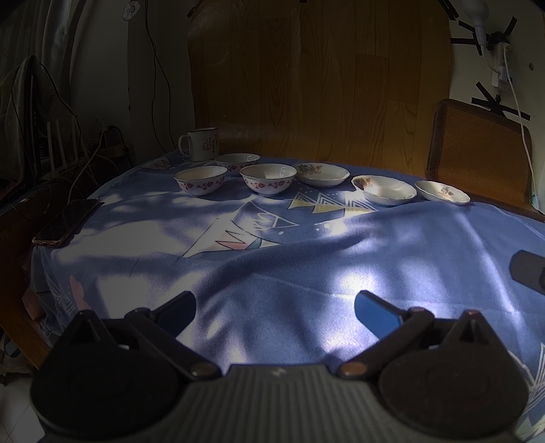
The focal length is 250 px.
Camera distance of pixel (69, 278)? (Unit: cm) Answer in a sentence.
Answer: I'd estimate 22.6 cm.
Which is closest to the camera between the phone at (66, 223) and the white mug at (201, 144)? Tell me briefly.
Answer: the phone
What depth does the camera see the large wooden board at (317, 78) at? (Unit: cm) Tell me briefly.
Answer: Roughly 57.4 cm from the viewpoint.
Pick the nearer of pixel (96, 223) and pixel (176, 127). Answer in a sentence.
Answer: The nearer one is pixel (96, 223).
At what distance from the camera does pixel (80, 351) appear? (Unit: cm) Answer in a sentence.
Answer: It's 5.2 cm away.
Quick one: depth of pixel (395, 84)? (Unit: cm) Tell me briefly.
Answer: Around 51.7 cm.
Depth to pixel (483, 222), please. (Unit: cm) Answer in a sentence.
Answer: It's about 32.4 cm away.
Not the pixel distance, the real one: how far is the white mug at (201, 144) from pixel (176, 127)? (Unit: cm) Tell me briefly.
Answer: 24.0 cm
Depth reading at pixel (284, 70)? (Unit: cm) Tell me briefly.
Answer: Somewhere near 58.3 cm.
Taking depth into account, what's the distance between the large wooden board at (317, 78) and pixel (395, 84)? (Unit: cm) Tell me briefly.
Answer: About 20.7 cm apart.
